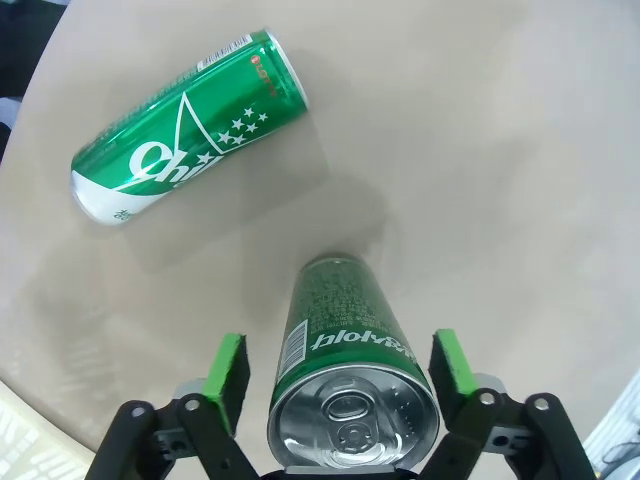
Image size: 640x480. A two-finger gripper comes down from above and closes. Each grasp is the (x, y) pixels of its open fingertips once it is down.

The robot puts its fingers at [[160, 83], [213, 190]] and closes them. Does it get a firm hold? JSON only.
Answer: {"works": true}

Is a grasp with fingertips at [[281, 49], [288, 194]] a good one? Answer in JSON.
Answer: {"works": false, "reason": "finger_hits_object"}

